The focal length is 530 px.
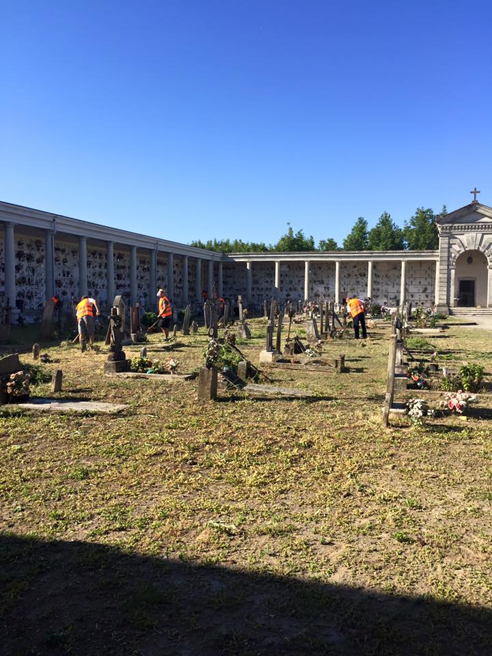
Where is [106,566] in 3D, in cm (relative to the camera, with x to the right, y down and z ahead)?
(-90, 154, 344)

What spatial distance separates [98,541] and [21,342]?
13841 mm

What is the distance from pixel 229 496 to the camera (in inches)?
179

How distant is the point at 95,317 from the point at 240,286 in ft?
87.9

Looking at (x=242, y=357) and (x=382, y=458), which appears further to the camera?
(x=242, y=357)

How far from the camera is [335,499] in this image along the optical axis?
4527mm

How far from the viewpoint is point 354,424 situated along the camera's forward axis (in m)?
6.92

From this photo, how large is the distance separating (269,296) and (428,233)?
28373mm

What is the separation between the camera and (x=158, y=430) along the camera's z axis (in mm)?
6574

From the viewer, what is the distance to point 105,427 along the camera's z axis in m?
6.71

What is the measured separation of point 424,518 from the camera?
4.16m

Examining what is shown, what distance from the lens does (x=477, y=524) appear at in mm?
4055

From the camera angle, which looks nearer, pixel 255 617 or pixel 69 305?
pixel 255 617

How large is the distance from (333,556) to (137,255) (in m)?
31.1

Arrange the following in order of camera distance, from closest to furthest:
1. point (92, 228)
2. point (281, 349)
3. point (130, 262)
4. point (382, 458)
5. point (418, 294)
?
point (382, 458) → point (281, 349) → point (92, 228) → point (130, 262) → point (418, 294)

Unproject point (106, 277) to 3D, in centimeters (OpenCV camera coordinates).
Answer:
(-793, -286, 3036)

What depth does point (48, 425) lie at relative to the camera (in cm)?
679

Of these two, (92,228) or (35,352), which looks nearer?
(35,352)

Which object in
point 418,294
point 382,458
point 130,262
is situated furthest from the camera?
point 418,294

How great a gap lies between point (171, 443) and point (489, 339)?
16045 millimetres

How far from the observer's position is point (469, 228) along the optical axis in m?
34.7

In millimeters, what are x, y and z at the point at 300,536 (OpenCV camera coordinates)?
(392, 1502, 3846)

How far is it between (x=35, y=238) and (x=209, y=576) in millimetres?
24250
